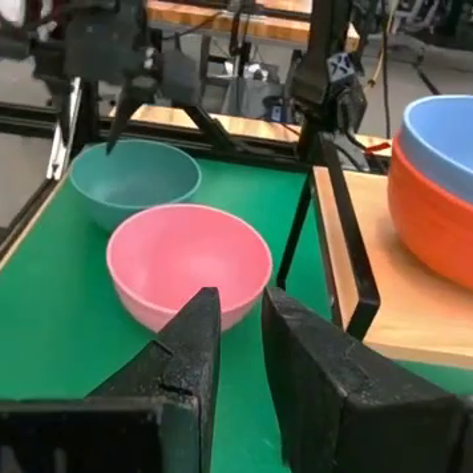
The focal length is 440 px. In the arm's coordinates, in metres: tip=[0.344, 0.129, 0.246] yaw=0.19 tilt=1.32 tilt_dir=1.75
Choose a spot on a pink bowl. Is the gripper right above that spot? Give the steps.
Pink bowl: pixel (186, 247)
Going straight down, the gripper lands: below the image
Offset right in the image ≈ -0.023 m
Offset up in the image ≈ 0.292 m
Image right, in the arm's axes = (cos(yaw), sin(yaw)) = (cos(0.19), sin(0.19)) = (0.982, 0.189)
Image up, in the arm's axes = (-sin(yaw), cos(yaw)) = (-0.189, 0.982)
Move = offset right · image right + offset up · image up = -0.023 · (0.982, 0.189) + 0.292 · (-0.189, 0.982) = (-0.078, 0.282) m
Goal = tip + move = (0.344, 0.129) + (-0.078, 0.282) = (0.266, 0.411) m
Length of the move = √((-0.078)² + 0.282²) = 0.293 m
Lined up (within 0.02 m)? 0.293 ≥ 0.02, so no
